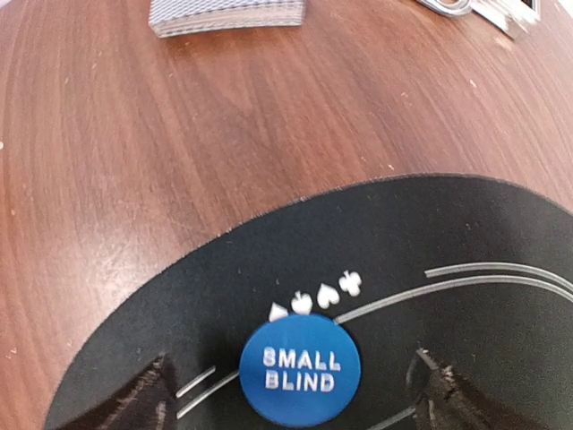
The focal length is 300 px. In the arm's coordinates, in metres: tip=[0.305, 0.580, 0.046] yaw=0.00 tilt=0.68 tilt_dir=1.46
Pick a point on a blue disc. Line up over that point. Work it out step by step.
Blue disc: pixel (299, 367)
Spot straight below the gripper: (291, 363)
Gap right in the picture: about 0.003 m
Gap up in the picture: about -0.002 m
Picture right, in the arm's axes = (cos(yaw), sin(yaw)) = (cos(0.00), sin(0.00)) = (1.000, 0.000)
Picture up, in the arm's axes = (-sin(yaw), cos(yaw)) = (0.000, 1.000)
Move = gap right * picture right + gap up * picture up = 0.003 * (1.000, 0.000) + (-0.002) * (0.000, 1.000) = (0.003, -0.002) m
Target = tip + move = (0.305, 0.580) + (0.003, -0.002) = (0.308, 0.578) m
Length of the move = sqrt(0.003^2 + (-0.002)^2) = 0.004 m
Already lined up (within 0.02 m)? 0.004 < 0.02, so yes
